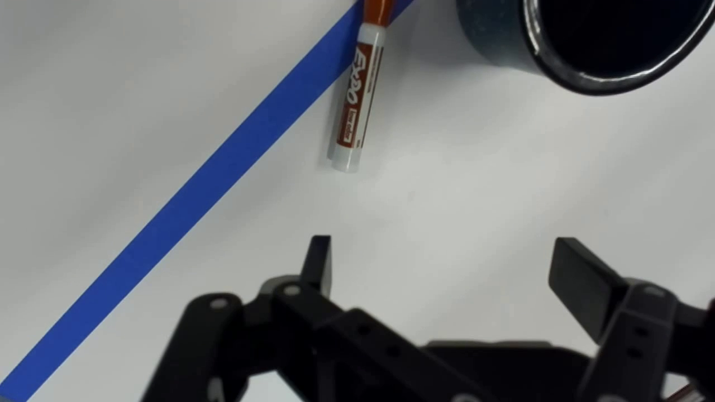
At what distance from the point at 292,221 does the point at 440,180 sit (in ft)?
0.379

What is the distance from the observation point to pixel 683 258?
14.66 inches

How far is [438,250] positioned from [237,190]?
0.165 meters

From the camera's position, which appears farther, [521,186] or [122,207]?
[521,186]

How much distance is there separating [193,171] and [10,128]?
110 mm

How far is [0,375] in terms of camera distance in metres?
0.323

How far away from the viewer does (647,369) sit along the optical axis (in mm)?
79

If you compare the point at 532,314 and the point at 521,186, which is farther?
the point at 532,314

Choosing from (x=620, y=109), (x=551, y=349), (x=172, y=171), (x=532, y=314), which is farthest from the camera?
(x=532, y=314)

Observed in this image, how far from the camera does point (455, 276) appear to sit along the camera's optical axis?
0.347 meters

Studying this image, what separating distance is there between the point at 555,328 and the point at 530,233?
11.0 centimetres

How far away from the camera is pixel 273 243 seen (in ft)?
1.022

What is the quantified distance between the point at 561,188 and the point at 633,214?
76 millimetres

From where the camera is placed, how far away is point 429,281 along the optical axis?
0.346 metres

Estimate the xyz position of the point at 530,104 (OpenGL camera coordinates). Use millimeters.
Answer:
(123, 72, -297)

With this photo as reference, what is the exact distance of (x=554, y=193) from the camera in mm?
329

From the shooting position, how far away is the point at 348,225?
0.315 meters

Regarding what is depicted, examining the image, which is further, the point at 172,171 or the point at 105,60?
the point at 172,171

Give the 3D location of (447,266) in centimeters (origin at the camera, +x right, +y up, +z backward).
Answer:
(7.3, -5.3, -34.2)

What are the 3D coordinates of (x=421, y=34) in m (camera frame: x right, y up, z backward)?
(0.040, 0.110, -0.269)

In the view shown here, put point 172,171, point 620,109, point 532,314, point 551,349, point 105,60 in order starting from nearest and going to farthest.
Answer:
point 551,349 → point 105,60 → point 172,171 → point 620,109 → point 532,314

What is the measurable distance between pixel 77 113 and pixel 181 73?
71 millimetres

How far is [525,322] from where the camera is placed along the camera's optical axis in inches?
14.86
